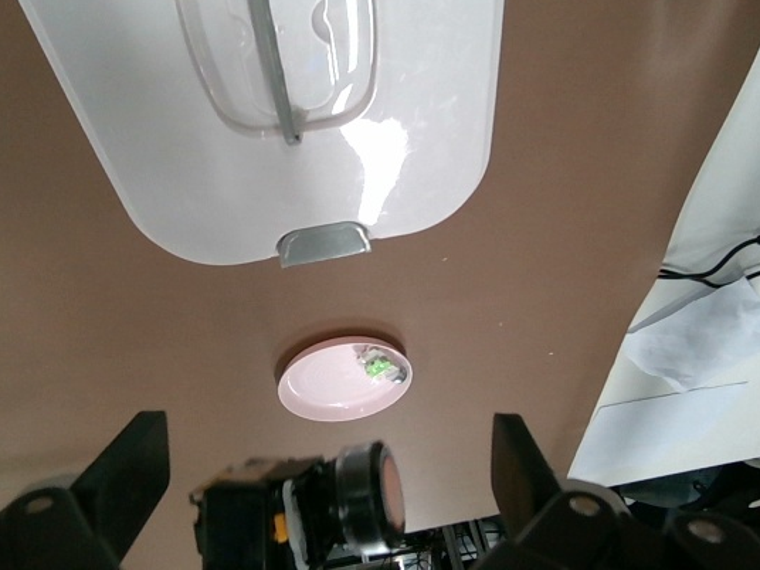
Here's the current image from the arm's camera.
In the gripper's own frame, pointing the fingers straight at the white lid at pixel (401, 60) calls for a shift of 31mm right and 147mm up.
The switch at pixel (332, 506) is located 103mm from the end effector's fingertips.
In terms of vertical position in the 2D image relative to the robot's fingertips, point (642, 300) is further up.
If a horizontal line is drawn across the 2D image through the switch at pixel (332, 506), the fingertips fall above it.
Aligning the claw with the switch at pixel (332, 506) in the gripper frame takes 4mm left and 68mm down.
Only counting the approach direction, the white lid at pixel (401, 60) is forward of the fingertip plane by 153mm.
